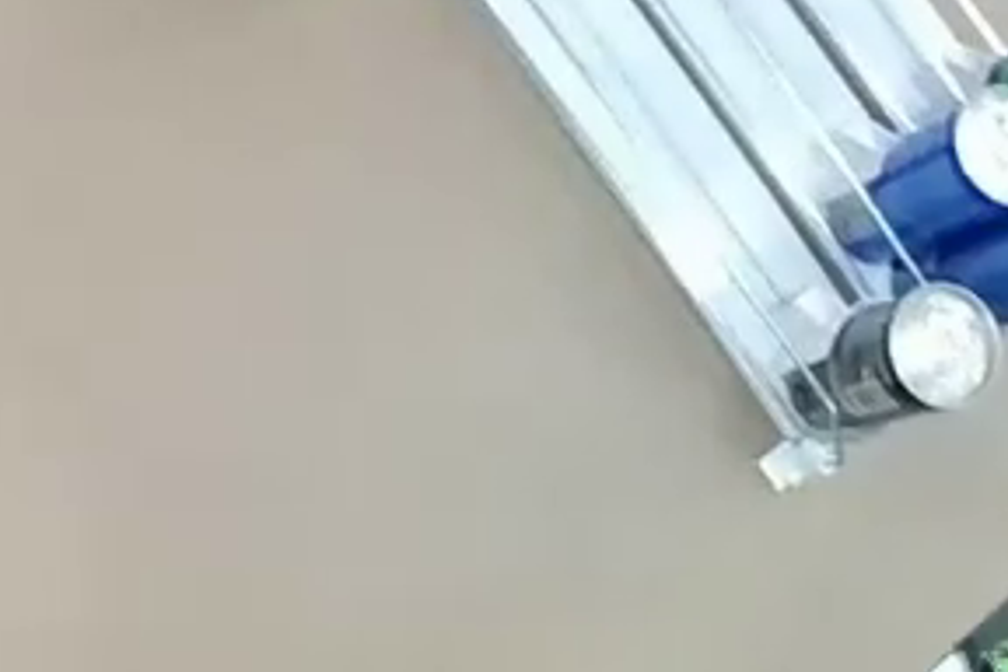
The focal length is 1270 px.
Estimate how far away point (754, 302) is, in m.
0.612
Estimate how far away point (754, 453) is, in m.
0.610
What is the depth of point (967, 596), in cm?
62.6
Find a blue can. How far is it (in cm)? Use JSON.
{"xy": [964, 176], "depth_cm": 49.7}
